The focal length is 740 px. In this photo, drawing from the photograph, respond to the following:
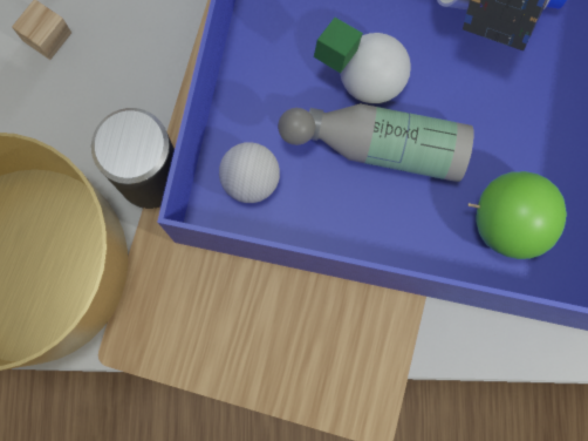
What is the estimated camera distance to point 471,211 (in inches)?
28.80

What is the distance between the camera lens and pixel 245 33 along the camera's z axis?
0.754 meters

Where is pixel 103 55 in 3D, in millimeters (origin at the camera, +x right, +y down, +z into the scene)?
(-197, -170, 748)

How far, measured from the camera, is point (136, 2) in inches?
29.90

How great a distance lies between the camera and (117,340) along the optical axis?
70.0 centimetres

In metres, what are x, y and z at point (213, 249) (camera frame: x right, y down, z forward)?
(-0.077, 0.027, 0.702)

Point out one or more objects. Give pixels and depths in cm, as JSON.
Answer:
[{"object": "ball", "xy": [248, 172], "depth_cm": 67.2}, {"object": "can", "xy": [134, 155], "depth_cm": 60.6}, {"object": "bottle", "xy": [397, 140], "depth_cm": 68.5}]

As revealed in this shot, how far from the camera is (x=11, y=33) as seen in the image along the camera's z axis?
74.9 cm

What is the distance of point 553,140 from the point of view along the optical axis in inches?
29.40

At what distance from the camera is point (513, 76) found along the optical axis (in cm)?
75.7

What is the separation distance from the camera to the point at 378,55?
0.685m
